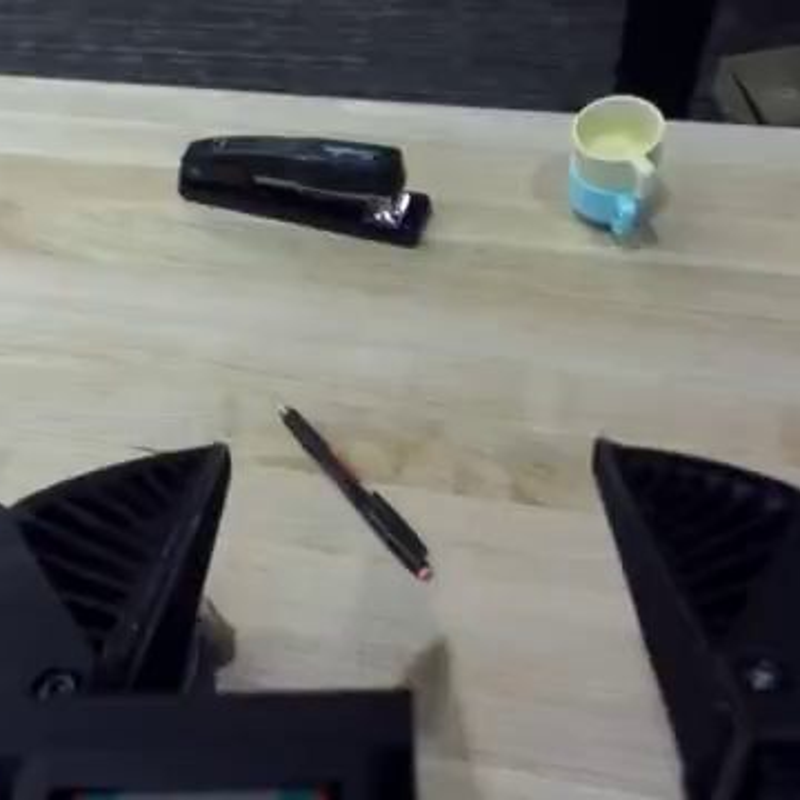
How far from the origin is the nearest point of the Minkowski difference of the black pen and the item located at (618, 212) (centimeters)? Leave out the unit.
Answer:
22.5
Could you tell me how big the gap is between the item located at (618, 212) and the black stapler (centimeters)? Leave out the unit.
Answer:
9.5
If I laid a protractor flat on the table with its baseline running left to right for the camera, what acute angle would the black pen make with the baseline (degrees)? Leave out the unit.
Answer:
48
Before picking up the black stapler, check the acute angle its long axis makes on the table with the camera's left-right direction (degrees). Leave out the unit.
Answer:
16
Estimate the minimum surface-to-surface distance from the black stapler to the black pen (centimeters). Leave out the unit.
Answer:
13.7
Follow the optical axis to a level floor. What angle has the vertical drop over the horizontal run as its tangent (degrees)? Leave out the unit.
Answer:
61
